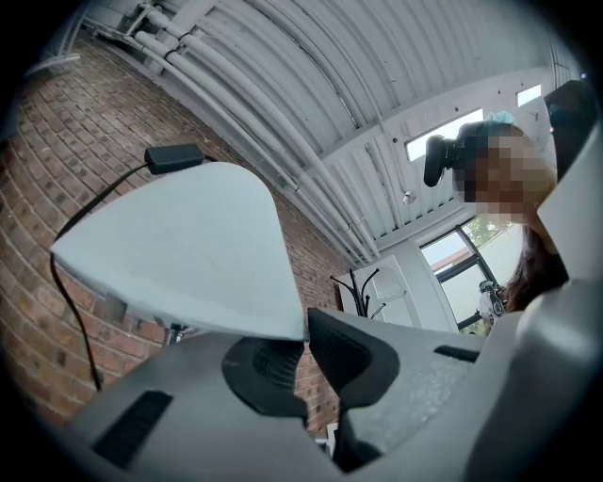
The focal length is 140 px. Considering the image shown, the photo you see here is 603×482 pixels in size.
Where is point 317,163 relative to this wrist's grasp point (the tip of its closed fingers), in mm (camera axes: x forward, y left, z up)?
(975, -105, 675)

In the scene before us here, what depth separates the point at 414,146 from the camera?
949 millimetres

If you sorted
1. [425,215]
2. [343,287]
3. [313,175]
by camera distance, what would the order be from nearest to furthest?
[343,287]
[313,175]
[425,215]

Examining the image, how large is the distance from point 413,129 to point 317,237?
1650mm

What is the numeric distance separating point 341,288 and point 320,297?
288 mm

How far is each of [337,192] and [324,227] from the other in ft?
1.596

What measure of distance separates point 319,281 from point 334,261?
1.771 ft

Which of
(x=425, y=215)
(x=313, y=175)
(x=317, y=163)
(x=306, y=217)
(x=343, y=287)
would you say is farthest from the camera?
(x=425, y=215)

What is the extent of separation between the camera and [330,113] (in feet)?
3.553

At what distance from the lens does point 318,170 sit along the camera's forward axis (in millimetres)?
1140

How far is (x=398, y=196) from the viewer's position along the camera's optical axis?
180.2 cm

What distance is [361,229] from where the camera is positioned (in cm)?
167.4

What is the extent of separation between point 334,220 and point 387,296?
0.945m

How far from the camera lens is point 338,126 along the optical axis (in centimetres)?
117.6

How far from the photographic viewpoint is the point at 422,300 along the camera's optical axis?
159.0 centimetres

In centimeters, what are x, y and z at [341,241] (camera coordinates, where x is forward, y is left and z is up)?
(191.1, -52.4, -3.4)

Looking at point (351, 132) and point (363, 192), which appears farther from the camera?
point (363, 192)

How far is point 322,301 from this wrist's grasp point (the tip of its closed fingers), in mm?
1014

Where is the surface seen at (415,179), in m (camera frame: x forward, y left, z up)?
(1.576, -1.532, 0.821)

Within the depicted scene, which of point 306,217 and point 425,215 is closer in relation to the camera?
point 306,217

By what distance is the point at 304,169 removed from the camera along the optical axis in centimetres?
138.6

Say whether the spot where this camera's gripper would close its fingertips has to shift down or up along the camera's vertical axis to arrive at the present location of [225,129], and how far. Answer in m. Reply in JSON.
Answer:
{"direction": "up", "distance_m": 0.948}

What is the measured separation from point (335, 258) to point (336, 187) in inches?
33.81

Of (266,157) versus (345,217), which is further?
(345,217)

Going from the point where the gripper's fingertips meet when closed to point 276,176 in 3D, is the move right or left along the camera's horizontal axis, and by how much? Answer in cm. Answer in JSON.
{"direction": "left", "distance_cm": 25.9}

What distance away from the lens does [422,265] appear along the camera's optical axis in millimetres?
1827

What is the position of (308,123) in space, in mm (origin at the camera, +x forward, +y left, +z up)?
(1154, -51, 1114)
